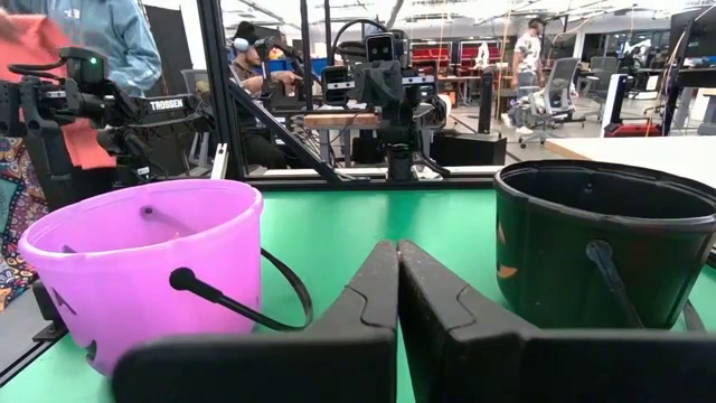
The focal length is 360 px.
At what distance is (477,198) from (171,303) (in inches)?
22.52

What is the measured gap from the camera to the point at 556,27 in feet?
14.98

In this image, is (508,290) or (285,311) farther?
(285,311)

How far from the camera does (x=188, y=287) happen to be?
247 millimetres

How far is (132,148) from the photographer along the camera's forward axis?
2.571ft

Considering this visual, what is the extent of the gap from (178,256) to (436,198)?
53.3cm

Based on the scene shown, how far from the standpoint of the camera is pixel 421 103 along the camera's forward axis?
753 millimetres

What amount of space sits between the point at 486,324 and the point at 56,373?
0.39 metres

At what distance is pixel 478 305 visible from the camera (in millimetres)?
67

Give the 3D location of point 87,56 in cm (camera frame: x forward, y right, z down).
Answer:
(65.4, -48.9, -25.9)

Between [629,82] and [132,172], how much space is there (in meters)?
4.42

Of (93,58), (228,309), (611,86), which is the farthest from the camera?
(611,86)

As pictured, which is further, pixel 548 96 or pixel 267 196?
pixel 548 96

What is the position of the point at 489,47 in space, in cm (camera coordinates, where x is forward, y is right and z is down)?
(481.1, 177.0, -201.7)

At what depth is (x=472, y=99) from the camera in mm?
5079

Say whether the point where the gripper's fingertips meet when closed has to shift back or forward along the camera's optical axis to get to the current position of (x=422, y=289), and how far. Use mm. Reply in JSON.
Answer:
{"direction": "back", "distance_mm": 35}

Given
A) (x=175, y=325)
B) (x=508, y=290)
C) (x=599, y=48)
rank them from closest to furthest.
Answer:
(x=175, y=325), (x=508, y=290), (x=599, y=48)

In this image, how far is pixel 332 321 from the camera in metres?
0.06

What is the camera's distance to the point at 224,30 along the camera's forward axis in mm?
710

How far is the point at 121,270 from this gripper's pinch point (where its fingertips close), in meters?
0.20

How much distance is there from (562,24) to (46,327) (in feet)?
18.36

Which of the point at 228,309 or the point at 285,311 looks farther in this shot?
the point at 285,311

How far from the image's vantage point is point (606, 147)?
938 mm

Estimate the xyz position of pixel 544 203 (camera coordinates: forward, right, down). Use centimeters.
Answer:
(28.2, 14.6, 0.3)

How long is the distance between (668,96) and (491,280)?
392.8 cm

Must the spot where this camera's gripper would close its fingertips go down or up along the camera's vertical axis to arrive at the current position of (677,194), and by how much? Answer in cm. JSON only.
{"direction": "up", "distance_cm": 2.3}

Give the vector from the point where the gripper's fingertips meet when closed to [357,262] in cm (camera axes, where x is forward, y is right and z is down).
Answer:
(36.3, -1.0, 6.4)
